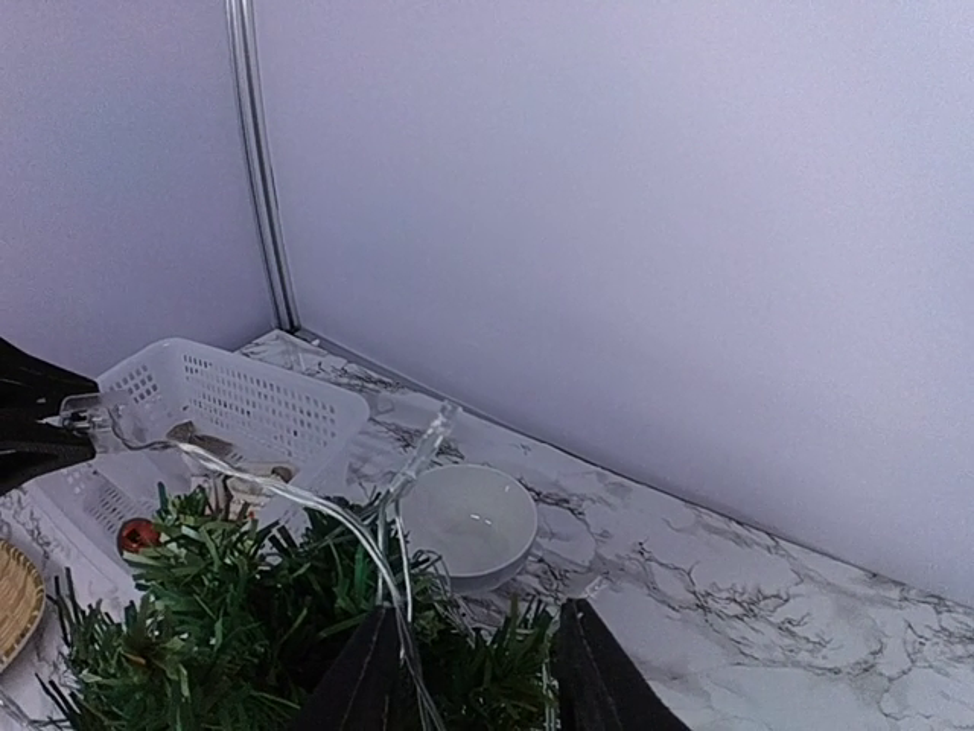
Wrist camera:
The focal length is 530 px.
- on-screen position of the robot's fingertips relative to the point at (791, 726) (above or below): Above.
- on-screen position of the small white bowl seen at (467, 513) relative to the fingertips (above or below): Above.
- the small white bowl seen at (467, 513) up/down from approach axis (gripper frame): 0.225 m down.
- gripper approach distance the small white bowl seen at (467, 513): 0.278 m.
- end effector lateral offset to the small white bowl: 0.004 m to the left.
